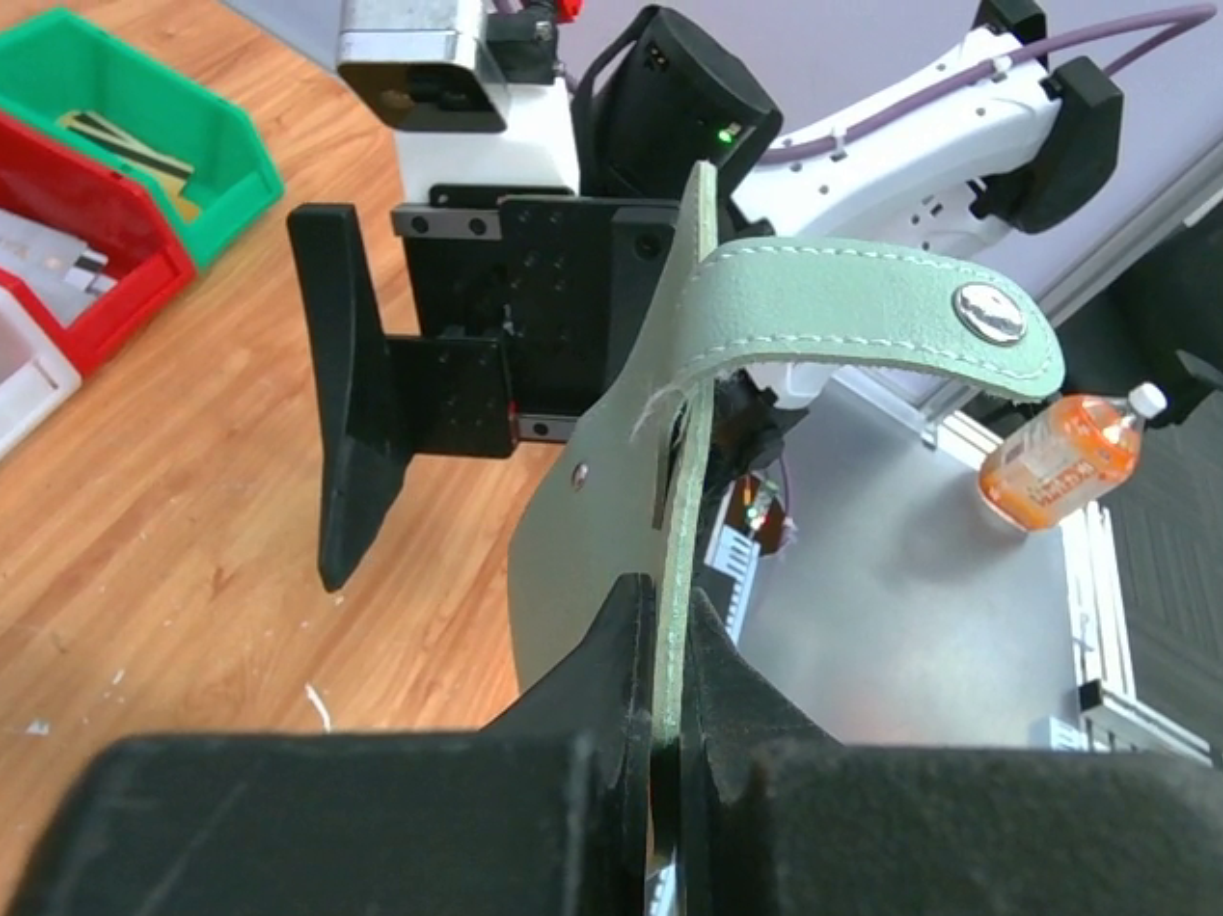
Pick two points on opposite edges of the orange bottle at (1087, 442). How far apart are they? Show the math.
Real size ≈ 20.3 cm
Opposite edges: (992, 506), (1160, 394)
Size in the image = √((1160 - 992)² + (506 - 394)²) = 202 px
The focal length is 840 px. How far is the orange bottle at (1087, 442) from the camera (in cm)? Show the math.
Distance from the camera = focal length · real size / size in the image = 840 · 20.3 / 202 = 84.4 cm
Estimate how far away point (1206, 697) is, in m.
2.47
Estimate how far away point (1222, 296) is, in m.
2.30
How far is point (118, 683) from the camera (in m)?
0.45
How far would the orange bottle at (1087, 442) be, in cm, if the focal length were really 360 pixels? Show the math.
Distance from the camera = focal length · real size / size in the image = 360 · 20.3 / 202 = 36.2 cm
